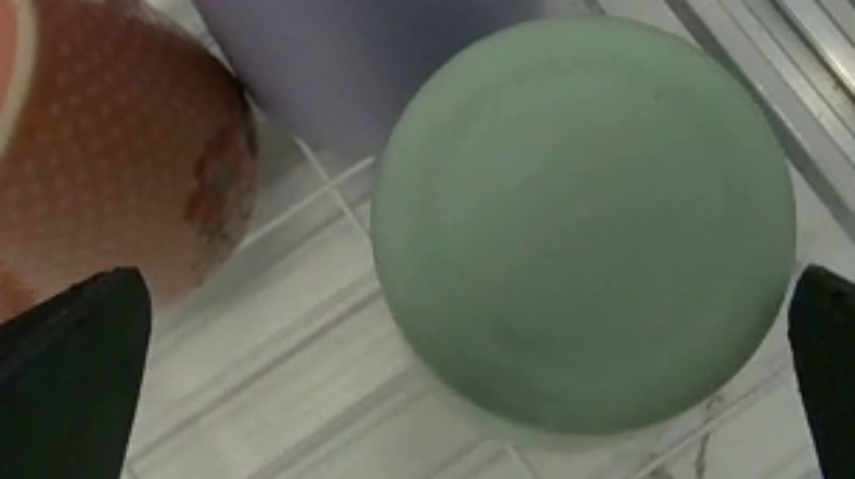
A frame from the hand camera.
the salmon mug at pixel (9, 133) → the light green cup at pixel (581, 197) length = 10 cm
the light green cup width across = 6 cm
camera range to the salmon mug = 19 cm
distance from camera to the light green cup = 16 cm
